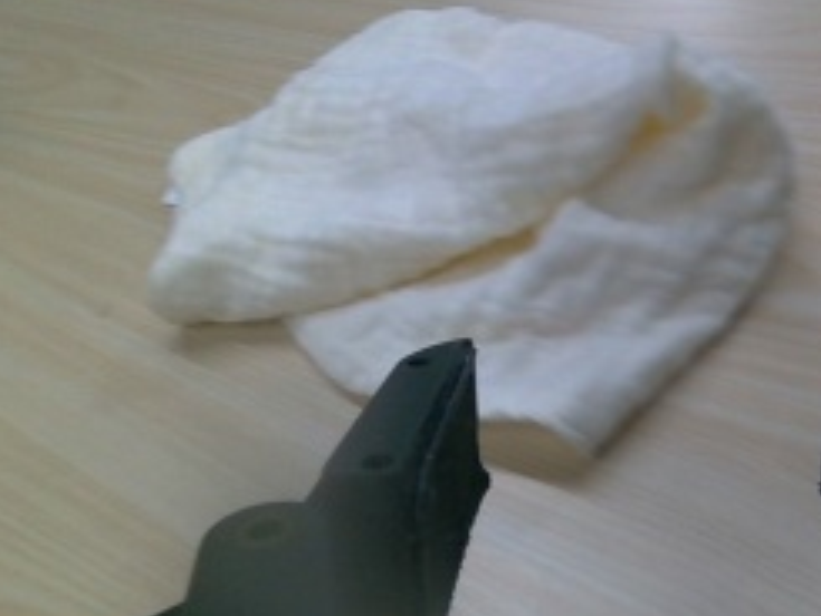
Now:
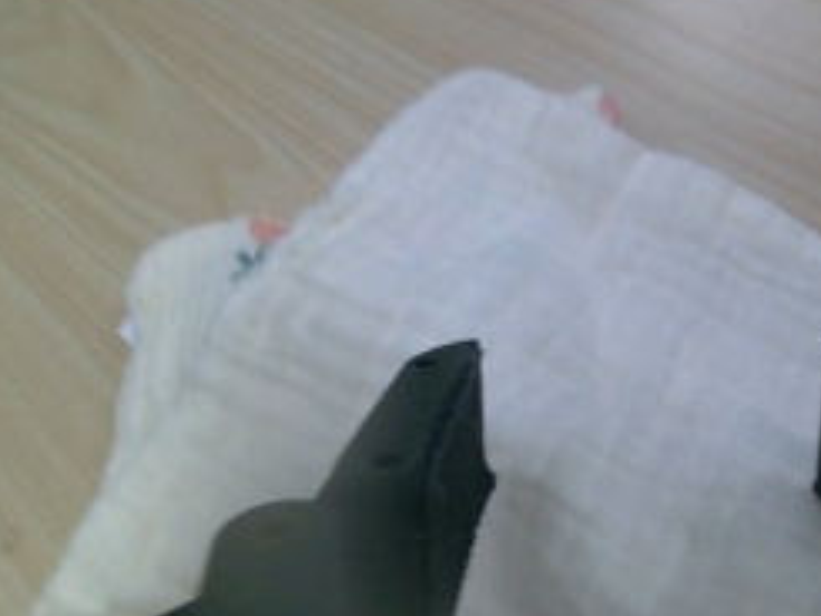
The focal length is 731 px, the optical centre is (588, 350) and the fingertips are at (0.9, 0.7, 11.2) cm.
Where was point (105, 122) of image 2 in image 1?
[127, 109]
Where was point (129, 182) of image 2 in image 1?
[150, 133]
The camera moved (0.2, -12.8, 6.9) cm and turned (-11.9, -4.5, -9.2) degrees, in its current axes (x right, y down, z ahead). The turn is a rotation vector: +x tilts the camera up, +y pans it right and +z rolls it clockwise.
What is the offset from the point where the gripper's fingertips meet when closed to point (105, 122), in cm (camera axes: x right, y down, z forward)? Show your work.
Same point in image 1: (127, 109)
Lens distortion: small
Corrected for the turn = (127, 109) rotated by (11.9, 4.5, 9.2) degrees = (219, -132)
Parallax in y = -132 - 122 = -254 px
Pixels from centre = -132 - 350 = -482 px
Depth = (focal length · move down - pixels from centre · move ahead) / parallax = (731 · (-12.8) - (-482) · 6.9) / (-254) = (-9356.8 - (-3325.8)) / (-254) = -6031 / (-254) = 23.7 cm
Right of the camera ≈ -15.8 cm
Down from the camera ≈ -7.5 cm
Offset = (right, down, depth) - fingertips = (-15.8, -7.5, 23.7) - (0.9, 0.7, 11.2) = (-16.7, -8.2, 12.5) cm
Between the fingers? no
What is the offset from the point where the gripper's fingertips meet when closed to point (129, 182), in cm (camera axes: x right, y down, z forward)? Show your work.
Same point in image 1: (150, 133)
Lens distortion: small
Corrected for the turn = (150, 133) rotated by (11.9, 4.5, 9.2) degrees = (241, -101)
Parallax in y = -101 - 182 = -283 px
Pixels from centre = -101 - 350 = -451 px
Depth = (focal length · move down - pixels from centre · move ahead) / parallax = (731 · (-12.8) - (-451) · 6.9) / (-283) = (-9356.8 - (-3111.9)) / (-283) = -6244.9 / (-283) = 22.1 cm
Right of the camera = (x - centre x) · depth / focal length = (129 - 588) · 22.1 / 731 = -13.9 cm
Down from the camera = (y - centre y) · depth / focal length = (182 - 350) · 22.1 / 731 = -5.1 cm
Offset = (right, down, depth) - fingertips = (-13.9, -5.1, 22.1) - (0.9, 0.7, 11.2) = (-14.8, -5.8, 10.9) cm
Between the fingers? no
